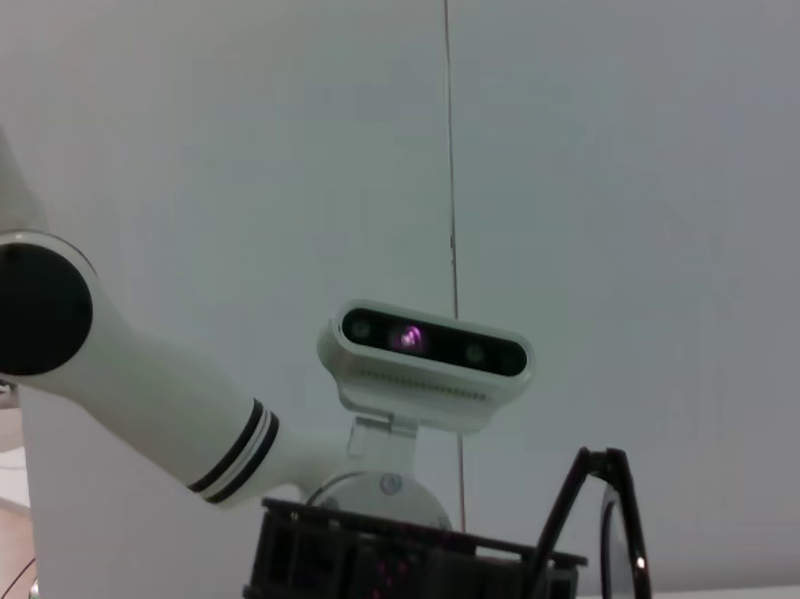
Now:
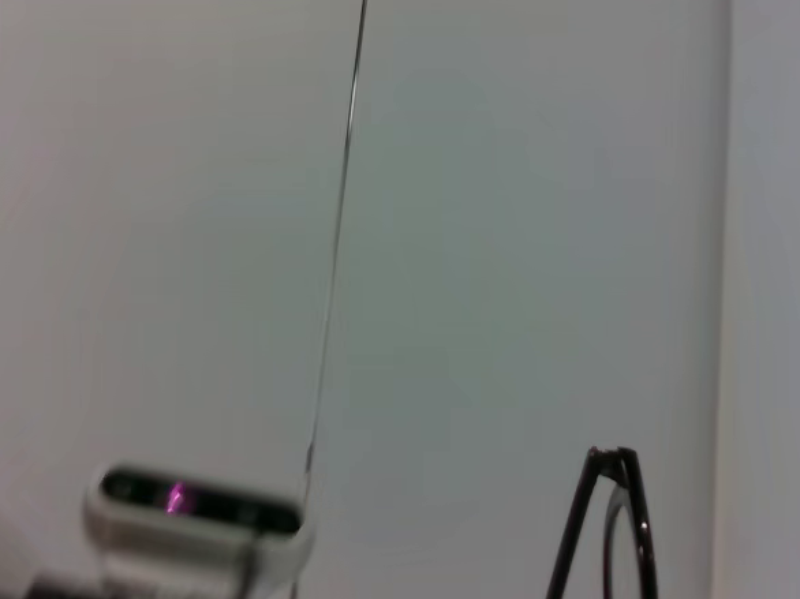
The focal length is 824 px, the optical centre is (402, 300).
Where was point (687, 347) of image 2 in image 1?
out of view
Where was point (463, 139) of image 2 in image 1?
out of view
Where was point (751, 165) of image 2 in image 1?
out of view
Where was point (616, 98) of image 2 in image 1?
out of view
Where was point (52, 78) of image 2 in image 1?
out of view
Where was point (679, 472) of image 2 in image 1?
out of view
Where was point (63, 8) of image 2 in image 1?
out of view
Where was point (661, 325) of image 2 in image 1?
out of view
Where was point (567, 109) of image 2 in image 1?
out of view
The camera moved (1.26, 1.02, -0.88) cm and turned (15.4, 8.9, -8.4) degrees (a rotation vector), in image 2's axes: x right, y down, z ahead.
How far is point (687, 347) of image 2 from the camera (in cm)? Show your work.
Same point in image 1: out of view, so can't triangulate
Depth by eye ≈ 66.9 cm
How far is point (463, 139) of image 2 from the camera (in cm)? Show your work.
Same point in image 1: out of view, so can't triangulate
Depth by eye ≈ 67.5 cm
